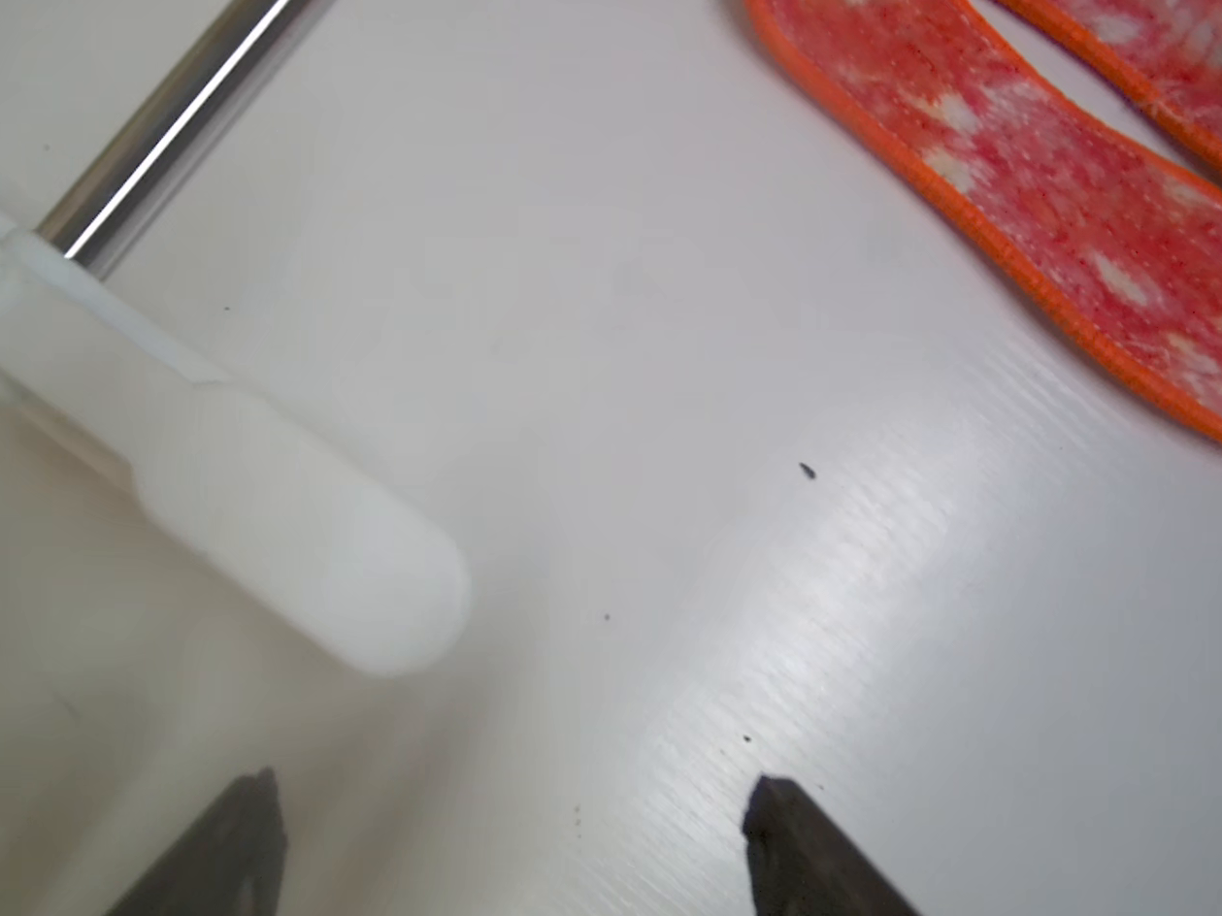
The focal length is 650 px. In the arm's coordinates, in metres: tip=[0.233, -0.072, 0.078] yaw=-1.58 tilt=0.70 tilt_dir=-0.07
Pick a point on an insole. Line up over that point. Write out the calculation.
Insole: pixel (1174, 286)
Spot straight below the gripper: (501, 724)
Offset right in the picture ~ 0.206 m
Offset up in the picture ~ 0.116 m
Picture right, in the arm's axes = (cos(yaw), sin(yaw)) = (cos(-1.58), sin(-1.58)) = (-0.009, -1.000)
Picture up, in the arm's axes = (-sin(yaw), cos(yaw)) = (1.000, -0.009)
Move = offset right * picture right + offset up * picture up = 0.206 * (-0.009, -1.000) + 0.116 * (1.000, -0.009) = (0.114, -0.207) m
New position = tip + move = (0.233, -0.072) + (0.114, -0.207) = (0.347, -0.279) m
Distance to move = sqrt(0.114**2 + (-0.207)**2) = 0.236 m
Lined up to begin with (within 0.02 m)? 0.236 >= 0.02, so no
